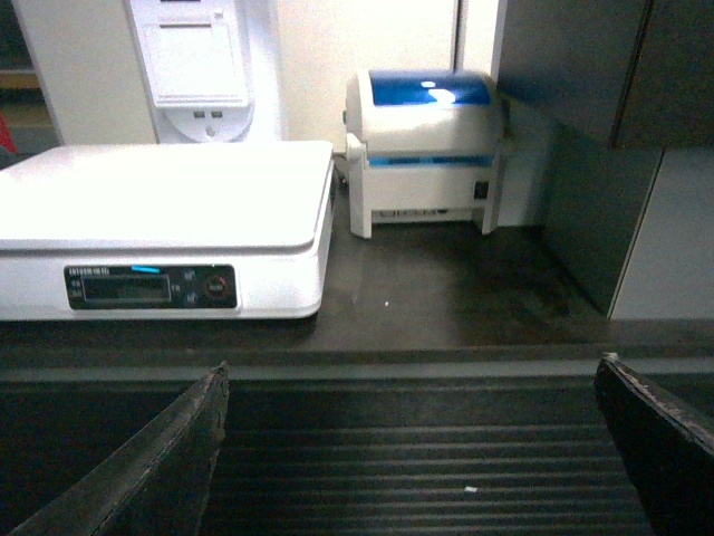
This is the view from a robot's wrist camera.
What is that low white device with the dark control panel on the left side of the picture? It looks like a digital weighing scale.
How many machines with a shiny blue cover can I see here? There is one machine with a shiny blue cover.
Next, the distance between the spot at [604, 133] and the spot at [338, 497]. In centimeters, please. Leave out the unit. 37.8
camera to the spot at [588, 113] distance pls
In centimeters, please. Leave out the unit. 28.3
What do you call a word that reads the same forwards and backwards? A word that reads the same in both directions is called a palindrome.
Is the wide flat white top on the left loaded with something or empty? It's empty.
Depth reading at the spot at [44, 380]? In centimeters, please. Leave out the unit. 35.9
